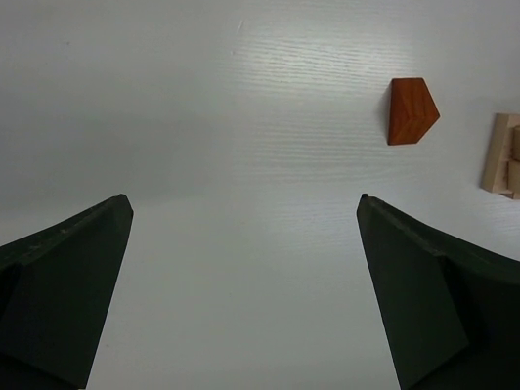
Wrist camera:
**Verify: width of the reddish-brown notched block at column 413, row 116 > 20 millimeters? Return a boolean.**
true

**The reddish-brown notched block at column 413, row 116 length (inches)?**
2 inches

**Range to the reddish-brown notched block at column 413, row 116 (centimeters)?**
31 centimeters

